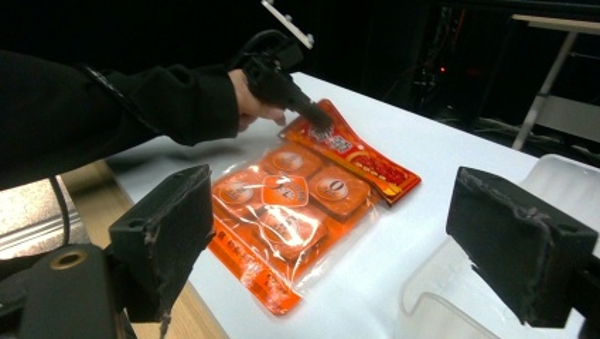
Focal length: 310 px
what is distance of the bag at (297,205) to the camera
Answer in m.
About 0.32 meters
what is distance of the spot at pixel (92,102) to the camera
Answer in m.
About 0.32 meters
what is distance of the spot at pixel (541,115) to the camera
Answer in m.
About 1.52 meters
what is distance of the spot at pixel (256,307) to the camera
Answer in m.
About 0.25 meters
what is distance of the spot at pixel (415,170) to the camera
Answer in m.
About 0.43 meters
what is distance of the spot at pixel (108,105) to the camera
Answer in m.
About 0.33 meters
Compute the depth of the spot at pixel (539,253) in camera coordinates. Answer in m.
About 0.06 meters
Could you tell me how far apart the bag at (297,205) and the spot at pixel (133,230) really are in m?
About 0.27 meters
